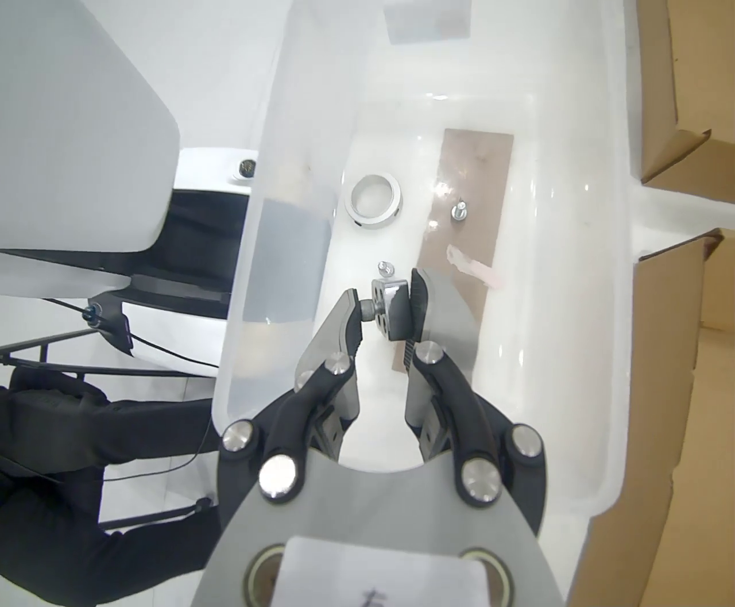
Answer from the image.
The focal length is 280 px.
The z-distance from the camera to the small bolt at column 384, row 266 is 23 cm.
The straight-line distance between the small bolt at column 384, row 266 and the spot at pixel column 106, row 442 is 79 cm.
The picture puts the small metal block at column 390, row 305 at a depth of 12 cm.
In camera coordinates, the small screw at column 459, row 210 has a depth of 22 cm.
